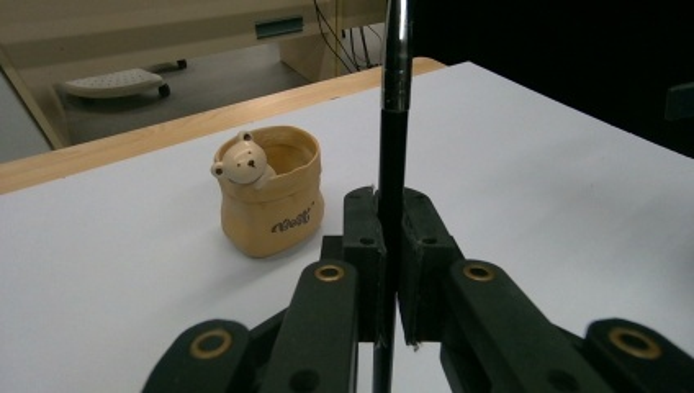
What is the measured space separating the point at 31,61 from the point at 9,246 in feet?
3.836

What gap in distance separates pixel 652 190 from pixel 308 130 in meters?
0.376

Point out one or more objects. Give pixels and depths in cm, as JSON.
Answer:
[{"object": "silver metal ferrule", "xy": [398, 76], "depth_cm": 7.8}]

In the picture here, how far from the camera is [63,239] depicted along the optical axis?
29.4 centimetres

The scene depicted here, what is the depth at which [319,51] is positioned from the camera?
69.33 inches

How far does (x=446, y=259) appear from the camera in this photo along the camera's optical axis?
0.260ft

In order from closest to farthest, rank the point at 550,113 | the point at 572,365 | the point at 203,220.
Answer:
the point at 572,365, the point at 203,220, the point at 550,113

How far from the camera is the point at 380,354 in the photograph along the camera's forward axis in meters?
0.098

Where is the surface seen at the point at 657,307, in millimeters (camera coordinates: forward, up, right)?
(263, -82, 230)

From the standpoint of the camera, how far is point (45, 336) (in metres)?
0.233

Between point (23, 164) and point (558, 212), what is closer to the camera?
point (558, 212)

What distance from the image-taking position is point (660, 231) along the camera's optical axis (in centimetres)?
32.1

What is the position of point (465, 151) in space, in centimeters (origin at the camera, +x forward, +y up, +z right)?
(40.9, 5.2, 13.6)

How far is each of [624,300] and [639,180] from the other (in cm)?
17.7

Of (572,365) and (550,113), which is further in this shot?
(550,113)

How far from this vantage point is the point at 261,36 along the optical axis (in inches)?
57.58

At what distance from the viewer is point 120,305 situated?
251 millimetres

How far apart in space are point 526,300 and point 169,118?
1814 millimetres
